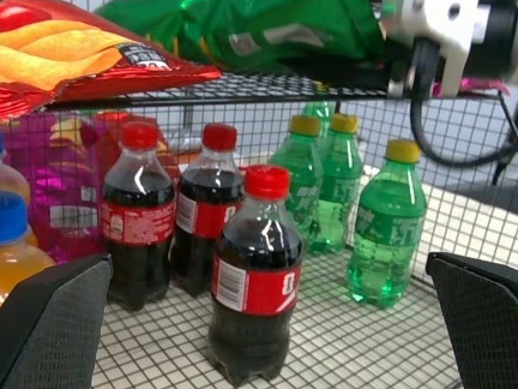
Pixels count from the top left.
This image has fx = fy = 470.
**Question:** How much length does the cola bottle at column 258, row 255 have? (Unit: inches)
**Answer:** 6.2 in

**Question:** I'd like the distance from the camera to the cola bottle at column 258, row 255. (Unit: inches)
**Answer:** 12.3 in

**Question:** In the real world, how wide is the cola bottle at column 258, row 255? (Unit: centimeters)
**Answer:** 5.9 cm

